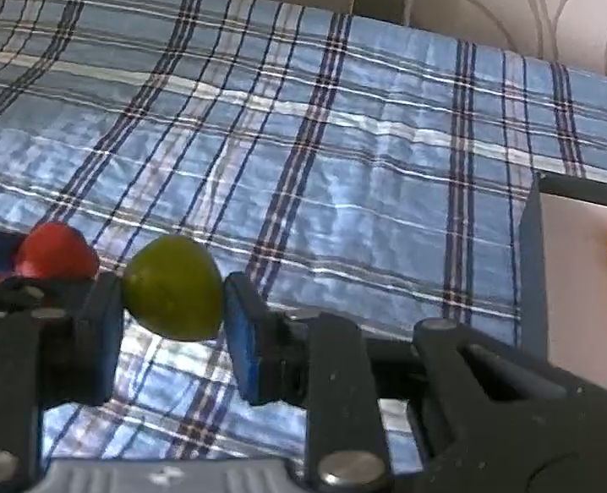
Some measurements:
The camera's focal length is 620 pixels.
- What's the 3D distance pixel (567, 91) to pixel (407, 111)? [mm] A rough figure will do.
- 145 mm
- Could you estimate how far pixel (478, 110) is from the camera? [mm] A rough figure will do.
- 458 mm
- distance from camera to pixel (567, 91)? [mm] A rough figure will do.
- 471 mm
